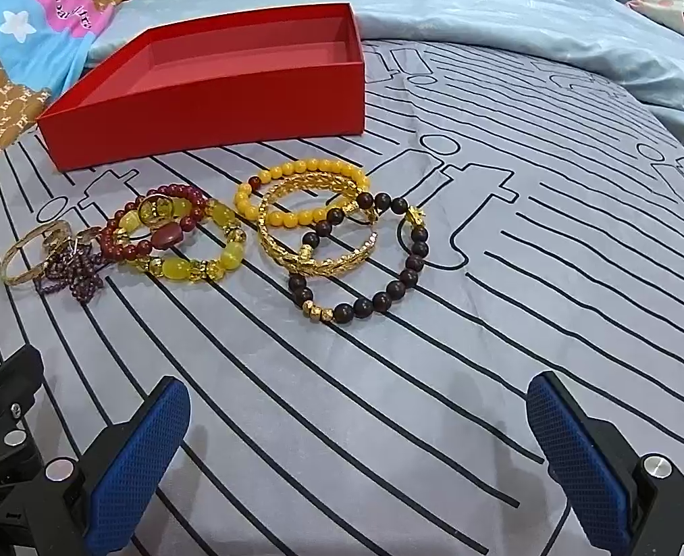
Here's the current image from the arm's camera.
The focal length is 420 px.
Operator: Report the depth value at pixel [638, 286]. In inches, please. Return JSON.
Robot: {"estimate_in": 6.6}
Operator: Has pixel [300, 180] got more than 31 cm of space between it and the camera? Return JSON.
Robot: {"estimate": false}
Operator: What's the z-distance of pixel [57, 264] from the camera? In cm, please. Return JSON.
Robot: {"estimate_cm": 19.0}
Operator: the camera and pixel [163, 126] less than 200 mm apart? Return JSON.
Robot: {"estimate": false}
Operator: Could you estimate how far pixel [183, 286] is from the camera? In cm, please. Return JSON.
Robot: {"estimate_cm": 18.5}
